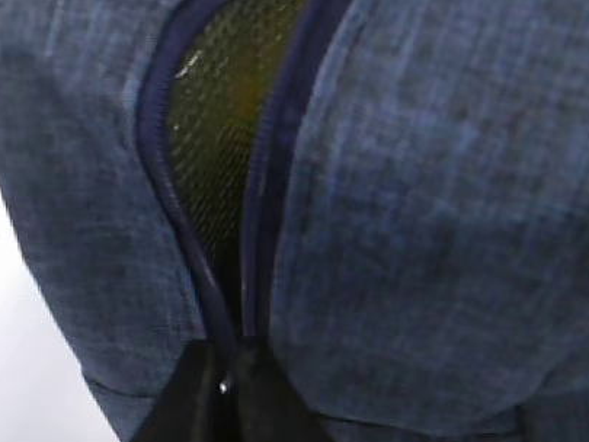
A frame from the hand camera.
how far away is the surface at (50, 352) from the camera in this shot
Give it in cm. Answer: 29.6 centimetres
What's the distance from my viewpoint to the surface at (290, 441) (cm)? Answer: 8.5 centimetres
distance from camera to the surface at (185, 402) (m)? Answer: 0.093 metres
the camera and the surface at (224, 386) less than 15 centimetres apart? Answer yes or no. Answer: yes
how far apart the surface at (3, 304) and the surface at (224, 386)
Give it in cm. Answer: 25.7 centimetres
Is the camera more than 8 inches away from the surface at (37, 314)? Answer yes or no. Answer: yes
